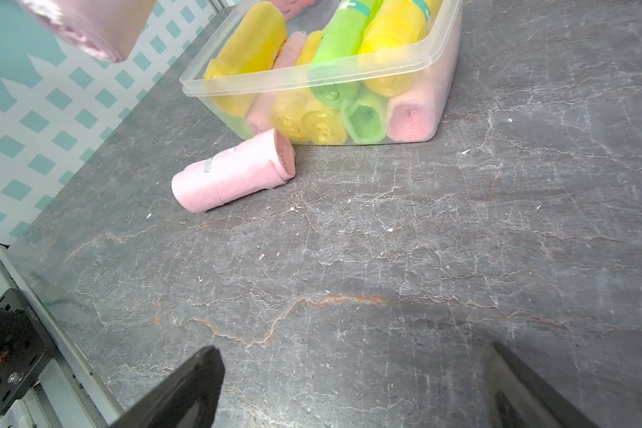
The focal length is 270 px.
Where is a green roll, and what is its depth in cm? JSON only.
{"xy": [364, 113], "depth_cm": 24.8}
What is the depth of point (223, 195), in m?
0.301
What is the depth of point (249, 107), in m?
0.298
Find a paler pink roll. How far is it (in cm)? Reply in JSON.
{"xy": [95, 14], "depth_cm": 14.9}
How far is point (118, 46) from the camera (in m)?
0.161
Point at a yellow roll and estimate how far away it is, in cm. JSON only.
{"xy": [249, 51], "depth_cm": 31.2}
